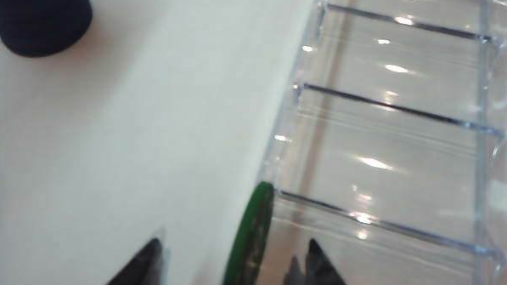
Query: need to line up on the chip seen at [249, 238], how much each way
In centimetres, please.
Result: 0.4 to the right / 0.7 up
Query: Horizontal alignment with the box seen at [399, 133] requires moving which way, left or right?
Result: right
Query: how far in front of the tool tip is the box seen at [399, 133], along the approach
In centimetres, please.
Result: 5.6
